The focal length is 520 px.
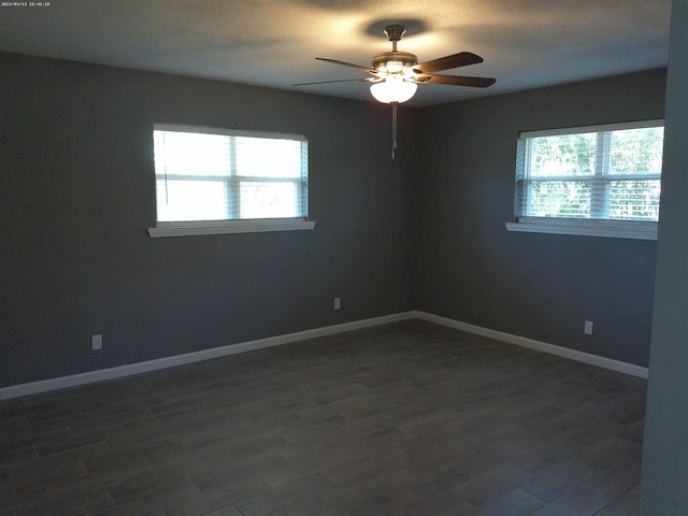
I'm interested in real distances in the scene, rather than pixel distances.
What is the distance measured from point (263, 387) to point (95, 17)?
8.82 feet

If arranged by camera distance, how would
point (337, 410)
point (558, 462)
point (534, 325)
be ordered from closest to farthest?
point (558, 462) → point (337, 410) → point (534, 325)

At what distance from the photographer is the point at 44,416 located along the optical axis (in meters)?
3.45

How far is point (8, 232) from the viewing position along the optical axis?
11.9ft

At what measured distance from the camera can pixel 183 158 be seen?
4.39m

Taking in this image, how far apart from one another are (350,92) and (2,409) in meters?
3.89

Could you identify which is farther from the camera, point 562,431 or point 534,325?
point 534,325

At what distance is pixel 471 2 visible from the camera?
2.54m

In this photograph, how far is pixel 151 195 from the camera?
422cm

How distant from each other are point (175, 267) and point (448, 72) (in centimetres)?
278

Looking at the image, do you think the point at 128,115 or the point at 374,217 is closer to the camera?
the point at 128,115

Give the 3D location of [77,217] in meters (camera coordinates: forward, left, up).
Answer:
(3.90, 2.01, 0.30)

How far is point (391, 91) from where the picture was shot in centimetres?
302

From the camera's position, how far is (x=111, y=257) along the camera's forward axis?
13.4 feet

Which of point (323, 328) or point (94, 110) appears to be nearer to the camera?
point (94, 110)

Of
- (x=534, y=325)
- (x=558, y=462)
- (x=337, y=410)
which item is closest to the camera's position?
(x=558, y=462)

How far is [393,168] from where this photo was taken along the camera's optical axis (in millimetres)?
5848

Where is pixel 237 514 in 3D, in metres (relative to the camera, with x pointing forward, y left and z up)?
(2.40, 0.50, -1.19)

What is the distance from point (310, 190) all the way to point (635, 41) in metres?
2.99

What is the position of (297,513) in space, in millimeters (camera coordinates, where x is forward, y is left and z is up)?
(2418, 219, -1194)

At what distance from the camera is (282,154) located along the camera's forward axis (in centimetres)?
499

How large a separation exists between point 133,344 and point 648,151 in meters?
4.46

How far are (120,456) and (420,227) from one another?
4.10 metres
